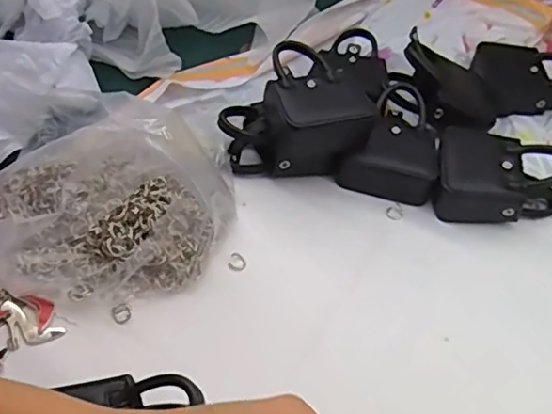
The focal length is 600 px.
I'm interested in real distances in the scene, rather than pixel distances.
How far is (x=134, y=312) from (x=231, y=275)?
0.242 feet

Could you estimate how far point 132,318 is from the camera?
0.393 metres

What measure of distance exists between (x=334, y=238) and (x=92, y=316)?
0.185 meters

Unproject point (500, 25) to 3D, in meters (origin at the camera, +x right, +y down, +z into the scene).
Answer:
(0.236, -0.191, 0.641)

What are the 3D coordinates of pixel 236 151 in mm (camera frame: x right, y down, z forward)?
(-33, -47, 499)

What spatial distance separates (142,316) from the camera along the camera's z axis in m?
0.395

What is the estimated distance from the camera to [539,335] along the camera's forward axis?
16.37 inches

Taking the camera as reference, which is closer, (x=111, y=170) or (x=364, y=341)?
(x=364, y=341)

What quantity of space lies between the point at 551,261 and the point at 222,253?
248 mm

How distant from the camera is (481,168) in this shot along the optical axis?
47.2cm

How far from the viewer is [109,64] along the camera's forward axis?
0.599 meters

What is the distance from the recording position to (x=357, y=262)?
442 mm

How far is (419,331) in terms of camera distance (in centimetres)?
40.6

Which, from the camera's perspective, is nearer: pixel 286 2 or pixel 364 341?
pixel 364 341

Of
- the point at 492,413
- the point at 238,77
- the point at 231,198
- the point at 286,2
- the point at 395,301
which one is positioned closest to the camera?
the point at 492,413

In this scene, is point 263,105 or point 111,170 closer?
point 111,170

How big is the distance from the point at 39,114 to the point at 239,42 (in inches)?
9.59

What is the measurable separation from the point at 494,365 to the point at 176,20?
0.455m

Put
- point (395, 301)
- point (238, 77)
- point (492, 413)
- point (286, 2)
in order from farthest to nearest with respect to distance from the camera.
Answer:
point (286, 2)
point (238, 77)
point (395, 301)
point (492, 413)

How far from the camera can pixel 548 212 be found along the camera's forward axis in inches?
19.39

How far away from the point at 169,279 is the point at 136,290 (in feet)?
0.076

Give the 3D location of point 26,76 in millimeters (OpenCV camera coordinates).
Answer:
(-202, -106, 477)

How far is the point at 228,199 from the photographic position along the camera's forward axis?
1.539 feet
